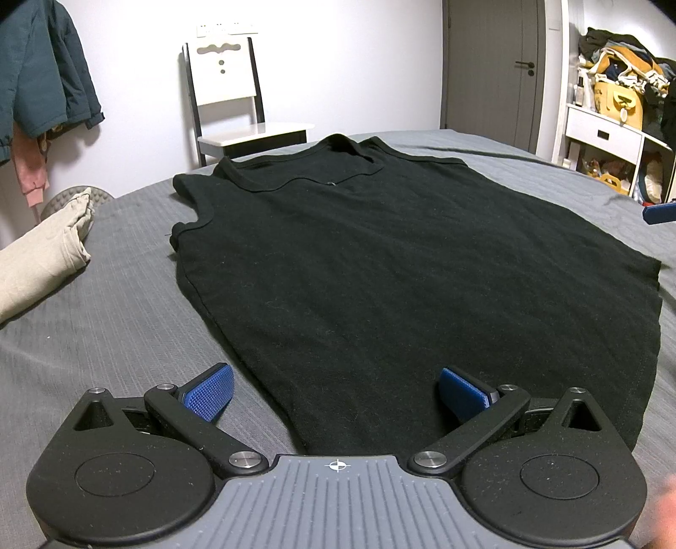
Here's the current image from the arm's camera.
Distance of the spot at pixel 98,189 from the lens?
Around 109.4 centimetres.
camera-to-spot at pixel 160,165 minus camera-to-spot at pixel 170,249?
Around 99.7 centimetres.
What is the true 3D distance from the spot at pixel 500,99 to the spot at pixel 160,165?
Around 225.7 centimetres.
Need to know if the spot at pixel 547,360 is further from the camera than the spot at pixel 500,99.
No.
